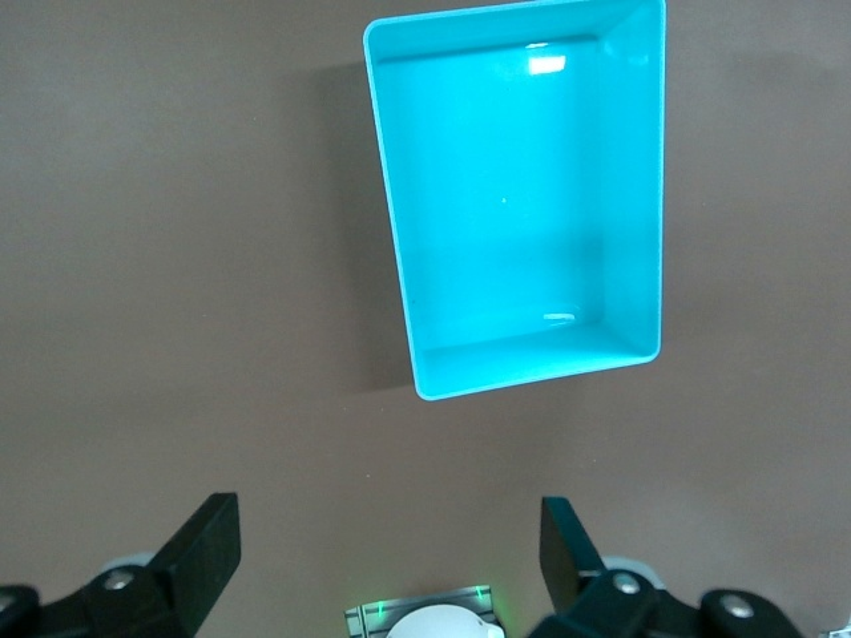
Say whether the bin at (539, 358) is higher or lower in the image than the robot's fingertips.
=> Higher
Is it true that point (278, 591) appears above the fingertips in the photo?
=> No
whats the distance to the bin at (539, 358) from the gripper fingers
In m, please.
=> About 0.374 m
